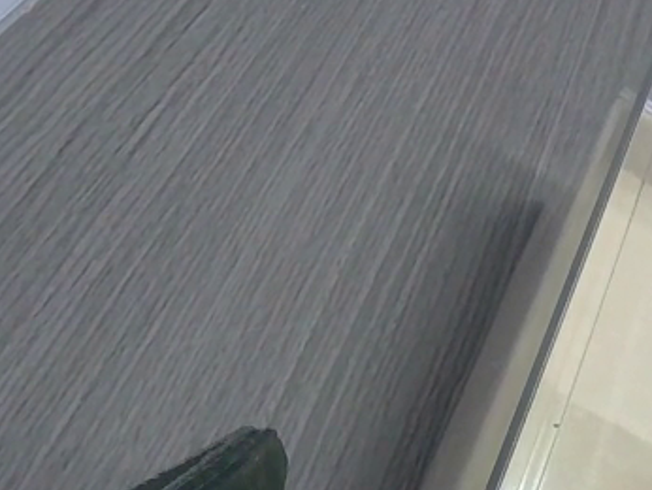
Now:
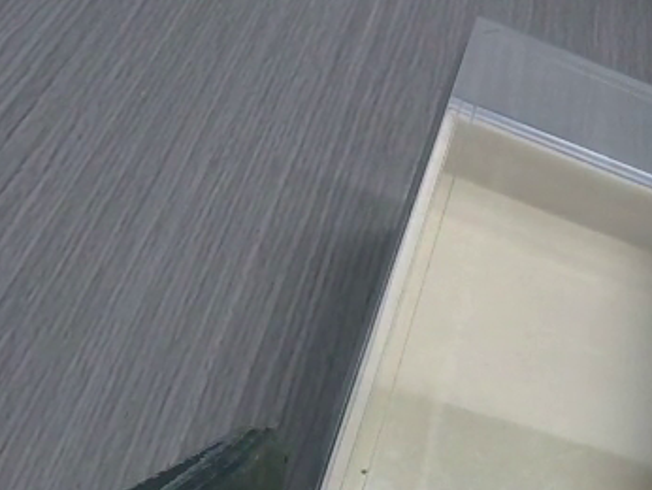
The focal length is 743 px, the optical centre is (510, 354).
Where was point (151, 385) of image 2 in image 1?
[290, 272]
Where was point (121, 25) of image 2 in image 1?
out of view
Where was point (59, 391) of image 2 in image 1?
[212, 264]
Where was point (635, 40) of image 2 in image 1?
out of view
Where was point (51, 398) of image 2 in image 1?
[206, 269]
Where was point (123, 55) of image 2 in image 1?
out of view
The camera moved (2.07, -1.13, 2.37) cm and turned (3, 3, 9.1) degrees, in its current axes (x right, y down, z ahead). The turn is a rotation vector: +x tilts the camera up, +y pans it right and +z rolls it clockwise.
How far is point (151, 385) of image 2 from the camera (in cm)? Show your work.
Same point in image 1: (290, 272)
Lens distortion: small
Corrected for the turn = (290, 272) rotated by (-3, -3, -9.1) degrees = (241, 349)
Disparity in x = 241 − 151 = 90 px
Pixels from centre = 241 − 510 = -269 px
Depth = (focal length × move right − pixels from centre × move ahead) ÷ disparity = (743 × 2.07 − (-269) × 2.37) ÷ 90 = (1538.01 − (-637.53)) ÷ 90 = 2175.54 ÷ 90 = 24.2 cm
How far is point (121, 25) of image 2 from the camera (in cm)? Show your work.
Same point in image 1: out of view, so can't triangulate
Depth ≈ 31.0 cm
